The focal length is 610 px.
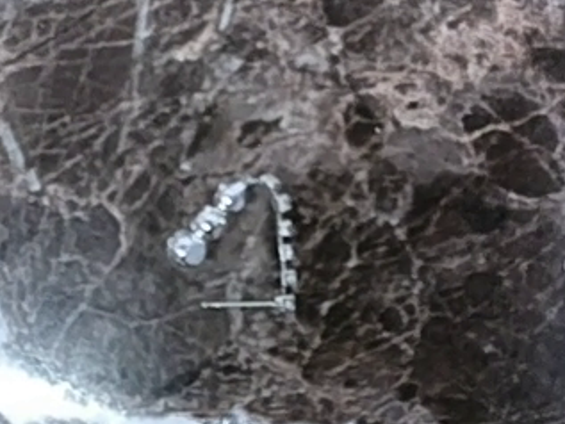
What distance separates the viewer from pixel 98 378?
97 mm

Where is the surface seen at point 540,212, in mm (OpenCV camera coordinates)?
(42, 0, 94)

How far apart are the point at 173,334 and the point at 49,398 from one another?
0.03 m

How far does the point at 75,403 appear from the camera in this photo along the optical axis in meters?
0.10

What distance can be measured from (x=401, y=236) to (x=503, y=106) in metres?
0.03

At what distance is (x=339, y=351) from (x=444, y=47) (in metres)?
0.05

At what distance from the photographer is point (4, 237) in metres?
0.10

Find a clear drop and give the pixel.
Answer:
(189,248)

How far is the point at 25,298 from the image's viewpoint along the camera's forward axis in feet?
0.32

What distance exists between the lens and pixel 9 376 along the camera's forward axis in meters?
0.10

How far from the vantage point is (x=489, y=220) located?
0.09 meters

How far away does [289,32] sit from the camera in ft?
0.31

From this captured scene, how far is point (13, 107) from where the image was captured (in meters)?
0.10

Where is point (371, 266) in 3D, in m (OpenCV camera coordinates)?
(0.014, 0.008, 0.095)

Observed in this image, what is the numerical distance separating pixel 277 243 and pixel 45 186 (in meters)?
0.04
